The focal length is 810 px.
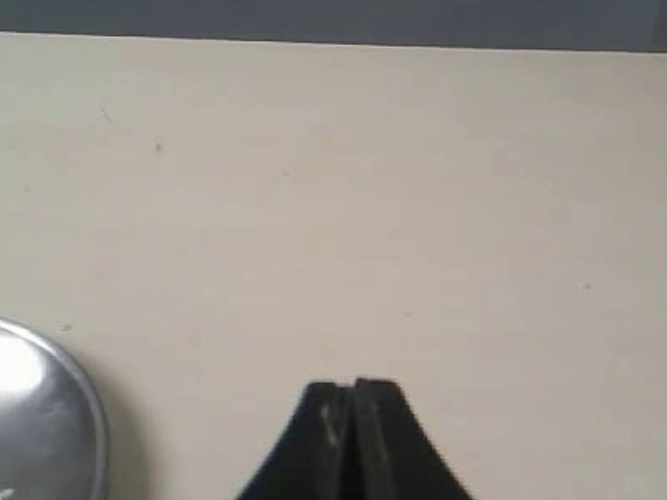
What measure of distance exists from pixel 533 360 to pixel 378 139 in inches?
8.38

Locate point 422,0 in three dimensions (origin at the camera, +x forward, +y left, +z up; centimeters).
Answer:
(92.9, -10.3, 28.7)

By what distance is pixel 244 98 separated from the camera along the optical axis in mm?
578

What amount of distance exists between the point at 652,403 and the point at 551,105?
294 millimetres

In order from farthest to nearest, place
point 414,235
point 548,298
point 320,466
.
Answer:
1. point 414,235
2. point 548,298
3. point 320,466

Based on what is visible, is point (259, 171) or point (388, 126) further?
point (388, 126)

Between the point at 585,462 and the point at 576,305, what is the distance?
0.330 ft

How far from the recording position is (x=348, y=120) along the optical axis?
1.841 ft

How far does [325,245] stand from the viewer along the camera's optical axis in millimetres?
444

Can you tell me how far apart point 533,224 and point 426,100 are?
161 mm

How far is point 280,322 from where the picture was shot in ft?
1.288

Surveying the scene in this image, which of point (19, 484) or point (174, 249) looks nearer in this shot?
point (19, 484)

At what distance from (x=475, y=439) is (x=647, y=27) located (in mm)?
803

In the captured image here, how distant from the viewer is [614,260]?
1.459 ft

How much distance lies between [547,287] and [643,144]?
18.7 cm

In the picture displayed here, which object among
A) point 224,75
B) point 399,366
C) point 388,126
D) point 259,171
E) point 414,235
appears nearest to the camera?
point 399,366

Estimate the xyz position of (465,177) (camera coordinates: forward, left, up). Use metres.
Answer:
(0.507, -0.083, 0.045)

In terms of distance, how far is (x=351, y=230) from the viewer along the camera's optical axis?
0.456 meters

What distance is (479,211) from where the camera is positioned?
477 millimetres

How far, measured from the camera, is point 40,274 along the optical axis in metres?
0.414

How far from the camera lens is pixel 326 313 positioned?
1.307 ft

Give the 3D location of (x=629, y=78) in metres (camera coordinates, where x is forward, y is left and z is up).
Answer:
(0.639, -0.235, 0.136)

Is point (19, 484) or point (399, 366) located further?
point (399, 366)
